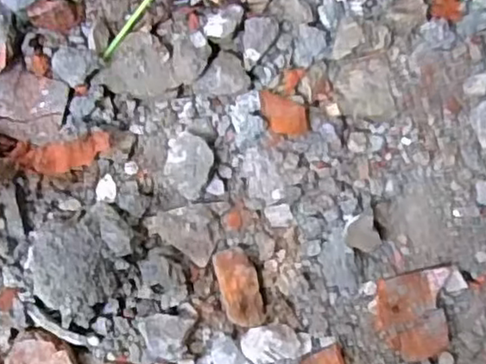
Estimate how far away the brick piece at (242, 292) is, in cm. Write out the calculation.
Edges: (231, 248), (249, 328)
Actual span ≈ 10.4 cm
Span in the image = √((249 − 231)² + (328 − 248)²) = 82 px
Focal length ≈ 650 px
Depth = focal length × actual span ÷ span in the image = 650 × 10.4 ÷ 82 = 82.4 cm
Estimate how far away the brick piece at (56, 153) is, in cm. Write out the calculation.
Edges: (15, 162), (111, 142)
Actual span ≈ 12.3 cm
Span in the image = √((111 − 15)² + (162 − 142)²) = 98 px
Depth = focal length × actual span ÷ span in the image = 650 × 12.3 ÷ 98 = 81.6 cm
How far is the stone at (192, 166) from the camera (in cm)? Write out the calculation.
Edges: (188, 132), (189, 201)
Actual span ≈ 9.0 cm
Span in the image = √((189 − 188)² + (201 − 132)²) = 69 px
Depth = focal length × actual span ÷ span in the image = 650 × 9.0 ÷ 69 = 84.8 cm
